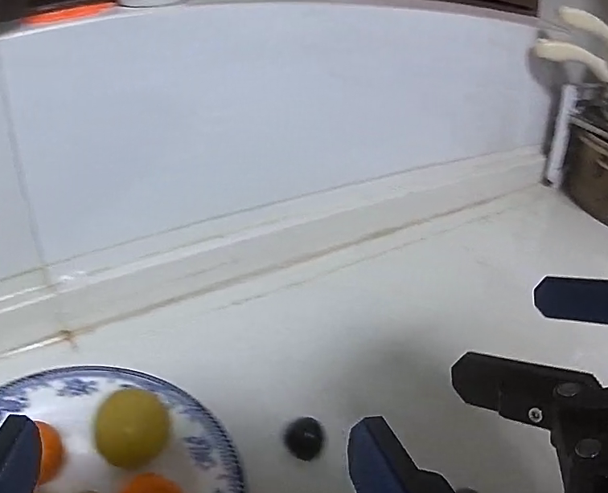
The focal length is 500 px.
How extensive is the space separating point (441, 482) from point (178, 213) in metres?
0.348

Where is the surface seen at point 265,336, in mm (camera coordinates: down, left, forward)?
(72, 30, 391)

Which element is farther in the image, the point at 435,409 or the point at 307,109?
the point at 307,109

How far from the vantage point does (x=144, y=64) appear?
1.062 ft

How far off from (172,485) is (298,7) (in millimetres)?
358

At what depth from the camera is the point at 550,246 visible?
559 millimetres

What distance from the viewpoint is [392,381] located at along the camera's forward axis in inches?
14.04

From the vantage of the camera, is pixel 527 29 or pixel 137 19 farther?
pixel 527 29

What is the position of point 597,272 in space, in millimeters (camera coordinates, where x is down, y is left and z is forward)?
(21, -358, 518)

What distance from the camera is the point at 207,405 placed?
12.71 inches

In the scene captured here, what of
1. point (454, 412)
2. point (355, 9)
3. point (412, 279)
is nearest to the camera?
point (454, 412)

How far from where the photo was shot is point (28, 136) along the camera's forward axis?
29.5cm

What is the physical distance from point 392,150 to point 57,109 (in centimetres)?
33.7

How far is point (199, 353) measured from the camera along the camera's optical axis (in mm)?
366

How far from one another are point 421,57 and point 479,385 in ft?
1.360

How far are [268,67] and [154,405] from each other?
0.894ft

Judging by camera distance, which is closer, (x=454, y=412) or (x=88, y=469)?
(x=88, y=469)

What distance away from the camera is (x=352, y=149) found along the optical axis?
1.576 feet

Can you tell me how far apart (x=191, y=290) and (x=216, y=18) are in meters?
0.231

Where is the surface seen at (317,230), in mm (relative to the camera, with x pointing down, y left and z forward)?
(-16, -13, 481)

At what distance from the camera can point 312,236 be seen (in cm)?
48.0

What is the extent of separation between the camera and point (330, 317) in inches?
16.38

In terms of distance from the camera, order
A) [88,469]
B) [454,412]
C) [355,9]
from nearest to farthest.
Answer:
[88,469], [454,412], [355,9]
